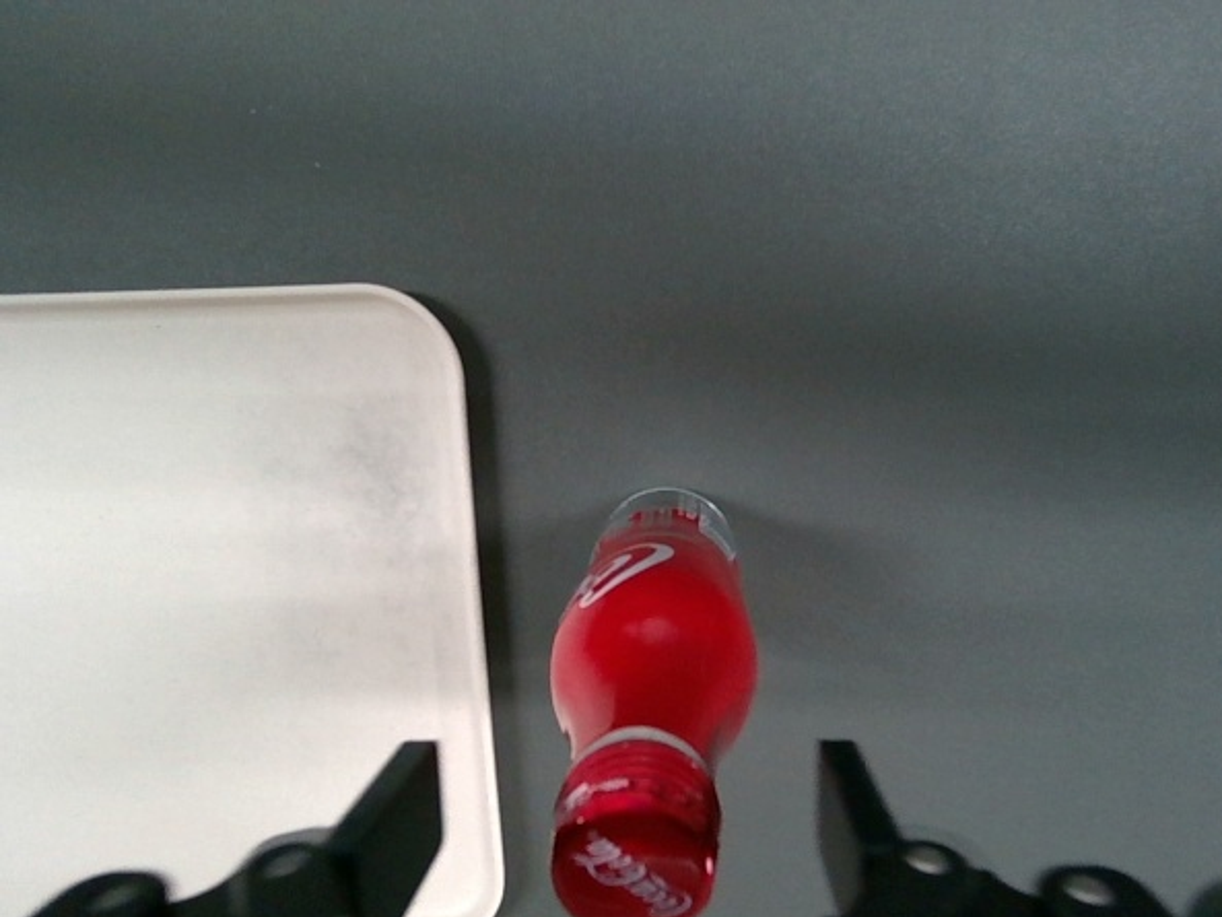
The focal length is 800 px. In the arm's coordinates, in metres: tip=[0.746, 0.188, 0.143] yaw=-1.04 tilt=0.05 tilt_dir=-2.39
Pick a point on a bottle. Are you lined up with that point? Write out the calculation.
Bottle: pixel (652, 664)
Where the gripper would land: (619, 768)
Offset right in the picture ≈ 0.007 m
Offset up in the picture ≈ 0.017 m
Picture right, in the arm's axes = (cos(yaw), sin(yaw)) = (cos(-1.04), sin(-1.04)) = (0.506, -0.862)
Picture up, in the arm's axes = (-sin(yaw), cos(yaw)) = (0.862, 0.506)
Move = offset right × picture right + offset up × picture up = 0.007 × (0.506, -0.862) + 0.017 × (0.862, 0.506) = (0.018, 0.003) m
Goal = tip + move = (0.746, 0.188) + (0.018, 0.003) = (0.764, 0.191) m
Distance to move = √(0.018² + 0.003²) = 0.018 m
Lined up (within 0.02 m)? 0.018 < 0.02, so yes
